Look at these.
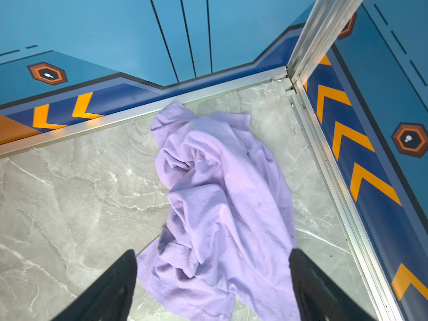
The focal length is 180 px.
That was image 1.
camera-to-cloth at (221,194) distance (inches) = 11
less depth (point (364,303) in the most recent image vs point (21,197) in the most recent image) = point (364,303) in the most recent image
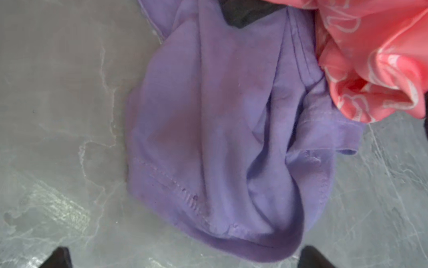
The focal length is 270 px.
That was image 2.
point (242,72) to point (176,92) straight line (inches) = 2
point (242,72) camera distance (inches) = 7
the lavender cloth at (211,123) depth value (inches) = 7
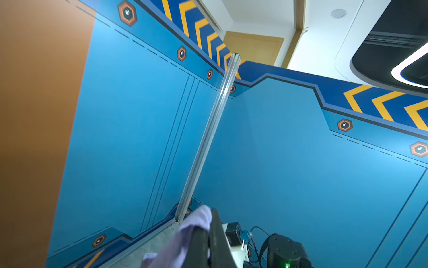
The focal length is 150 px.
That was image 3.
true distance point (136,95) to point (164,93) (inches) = 4
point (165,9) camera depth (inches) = 17
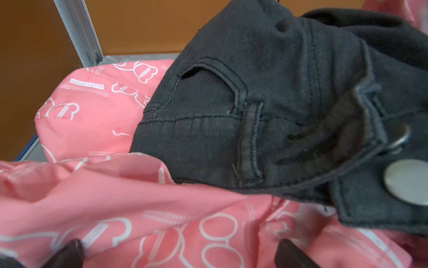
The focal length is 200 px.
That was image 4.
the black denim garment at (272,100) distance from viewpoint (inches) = 5
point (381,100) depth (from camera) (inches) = 4
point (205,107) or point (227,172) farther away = point (205,107)
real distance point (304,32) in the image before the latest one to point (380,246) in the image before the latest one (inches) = 93
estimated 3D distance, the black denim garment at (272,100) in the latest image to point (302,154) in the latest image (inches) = 2
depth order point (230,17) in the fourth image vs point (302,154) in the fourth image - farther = point (230,17) in the fourth image
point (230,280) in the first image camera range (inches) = 12
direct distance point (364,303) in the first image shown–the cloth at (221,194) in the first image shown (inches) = 11
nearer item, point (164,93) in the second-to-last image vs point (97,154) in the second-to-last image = point (97,154) in the second-to-last image
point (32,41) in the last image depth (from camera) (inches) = 12
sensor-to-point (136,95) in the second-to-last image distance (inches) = 18
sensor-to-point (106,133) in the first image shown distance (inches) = 15
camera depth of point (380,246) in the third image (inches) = 20
